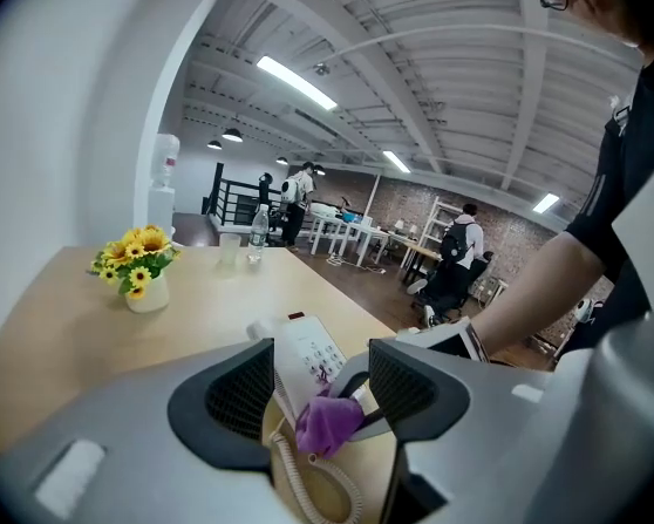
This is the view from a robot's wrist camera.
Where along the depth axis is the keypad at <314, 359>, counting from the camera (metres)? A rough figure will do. 0.30
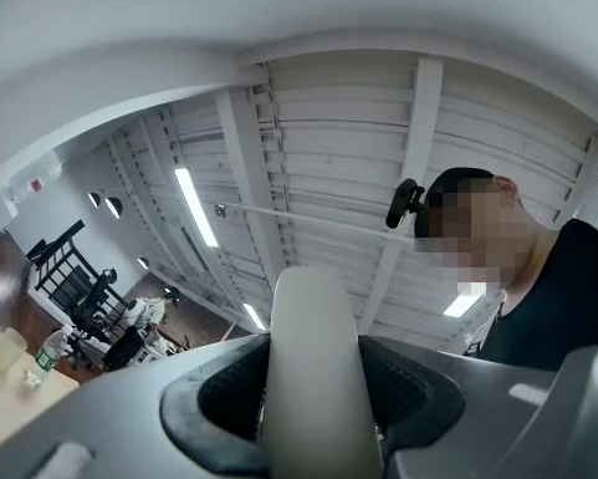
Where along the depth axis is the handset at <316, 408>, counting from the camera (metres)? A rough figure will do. 0.06
